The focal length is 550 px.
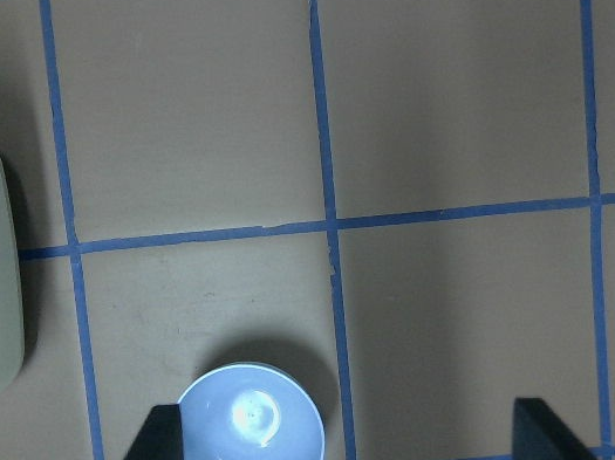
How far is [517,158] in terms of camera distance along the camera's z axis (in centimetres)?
48.7

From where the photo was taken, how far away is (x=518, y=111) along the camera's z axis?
0.48m

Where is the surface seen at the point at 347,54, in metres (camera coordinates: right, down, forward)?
(0.035, -0.154, 0.476)

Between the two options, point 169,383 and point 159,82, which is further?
point 169,383

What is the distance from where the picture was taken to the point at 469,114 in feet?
1.58

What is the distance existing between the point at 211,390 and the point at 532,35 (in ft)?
1.39

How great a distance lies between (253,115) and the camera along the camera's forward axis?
486 millimetres

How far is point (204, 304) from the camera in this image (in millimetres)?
514

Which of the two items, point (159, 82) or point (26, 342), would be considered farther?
point (26, 342)

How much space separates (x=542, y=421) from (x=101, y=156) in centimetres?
45.2

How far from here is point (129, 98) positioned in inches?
19.09

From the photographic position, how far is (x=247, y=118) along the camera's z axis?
1.596 ft

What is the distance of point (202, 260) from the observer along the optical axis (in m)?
0.51

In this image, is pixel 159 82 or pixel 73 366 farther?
pixel 73 366

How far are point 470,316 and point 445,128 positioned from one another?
175 millimetres

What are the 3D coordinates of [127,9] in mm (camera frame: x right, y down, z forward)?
(-158, -192, 473)

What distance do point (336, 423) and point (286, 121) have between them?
289mm

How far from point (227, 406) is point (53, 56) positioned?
35.3 cm

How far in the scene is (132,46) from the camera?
0.48m

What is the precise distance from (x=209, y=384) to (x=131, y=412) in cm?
9.6

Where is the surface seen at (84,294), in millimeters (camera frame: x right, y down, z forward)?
(-208, 60, 513)
